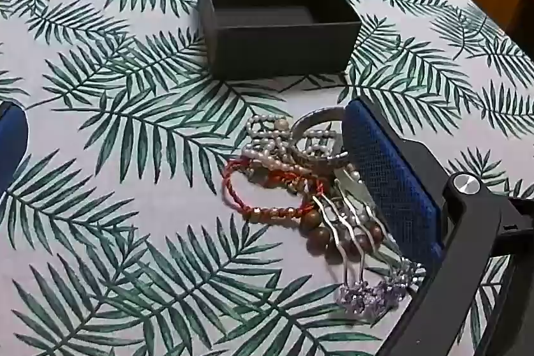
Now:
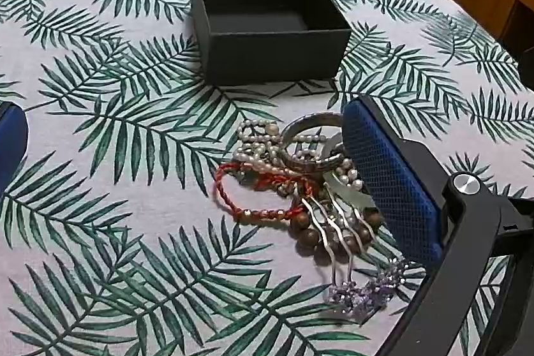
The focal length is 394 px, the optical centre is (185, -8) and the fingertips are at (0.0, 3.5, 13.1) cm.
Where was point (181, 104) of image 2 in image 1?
[188, 100]
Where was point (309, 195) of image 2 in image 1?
[319, 192]
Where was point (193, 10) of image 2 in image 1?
[200, 4]
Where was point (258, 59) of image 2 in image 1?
[266, 53]
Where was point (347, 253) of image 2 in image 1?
[359, 252]
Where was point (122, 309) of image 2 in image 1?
[129, 310]
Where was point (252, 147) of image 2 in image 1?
[262, 143]
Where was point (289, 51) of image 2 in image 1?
[298, 44]
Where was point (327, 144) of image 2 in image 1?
[338, 140]
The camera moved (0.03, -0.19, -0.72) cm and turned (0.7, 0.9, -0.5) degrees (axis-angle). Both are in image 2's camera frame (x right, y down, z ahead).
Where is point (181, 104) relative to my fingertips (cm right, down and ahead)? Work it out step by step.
In image 1: (188, 100)
Lens distortion: small
Corrected for the turn = (188, 100) rotated by (-0.7, -0.9, 0.5) degrees = (181, 105)
Shift in y = 105 - 104 = 1 px, too small to triangulate
Depth by eye ≈ 31.7 cm
Right of the camera ≈ -0.4 cm
Down from the camera ≈ 9.3 cm
Offset = (right, down, depth) - fingertips = (-0.4, 9.3, 31.7) - (0.0, 3.5, 13.1) = (-0.4, 5.8, 18.6) cm
Is that point where the fingertips would close? no
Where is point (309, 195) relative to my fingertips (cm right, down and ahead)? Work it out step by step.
In image 1: (319, 192)
Lens distortion: too large to triangulate
Depth by eye ≈ 22.4 cm
Right of the camera ≈ 8.1 cm
Down from the camera ≈ 13.3 cm
Offset = (right, down, depth) - fingertips = (8.1, 13.3, 22.4) - (0.0, 3.5, 13.1) = (8.1, 9.8, 9.3) cm
Is that point where the fingertips would close? no
